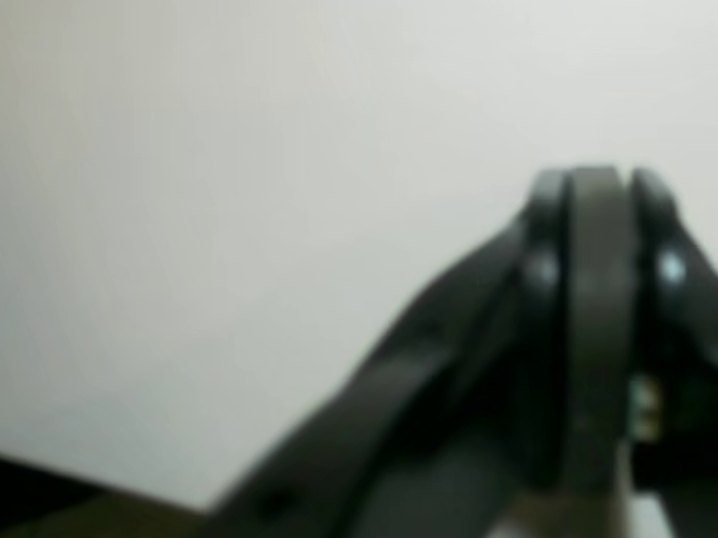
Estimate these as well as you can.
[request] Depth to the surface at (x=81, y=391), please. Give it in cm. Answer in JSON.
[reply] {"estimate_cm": 13.0}
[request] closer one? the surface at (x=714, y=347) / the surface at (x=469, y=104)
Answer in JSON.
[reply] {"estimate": "surface at (x=714, y=347)"}
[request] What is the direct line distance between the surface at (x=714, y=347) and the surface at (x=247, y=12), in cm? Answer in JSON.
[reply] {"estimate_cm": 7.8}
